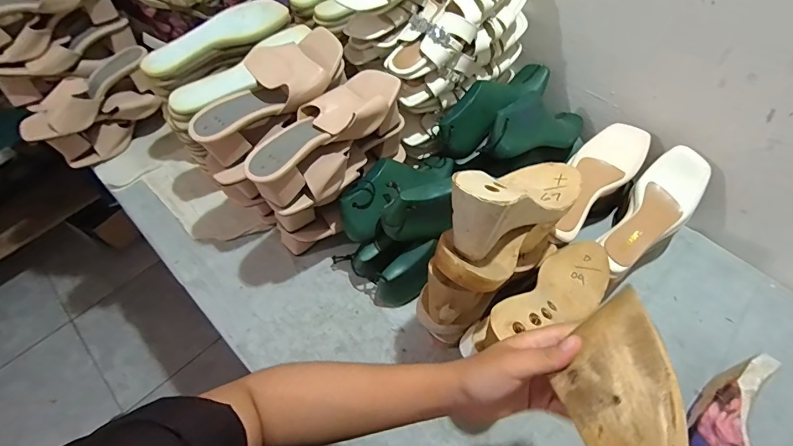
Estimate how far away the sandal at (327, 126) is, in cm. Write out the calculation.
Edge pixels: (260, 193), (395, 76)
Real size ≈ 23.4 cm
Size in the image = sqrt((395 - 260)^2 + (193 - 76)^2) = 179 px
Focal length ≈ 410 px
Distance = focal length * real size / size in the image = 410 * 23.4 / 179 = 53.6 cm
